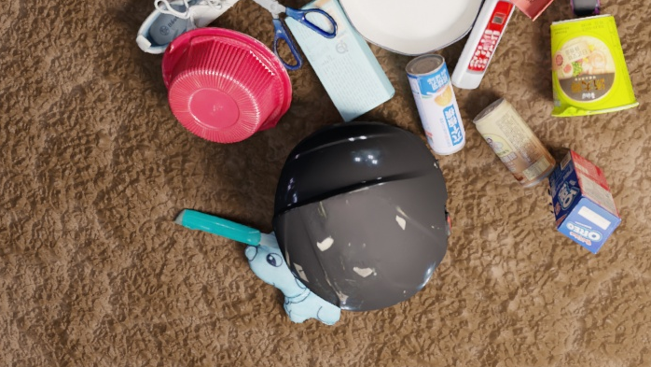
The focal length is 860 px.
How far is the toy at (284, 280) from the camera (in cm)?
126.7
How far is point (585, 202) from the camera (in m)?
1.062
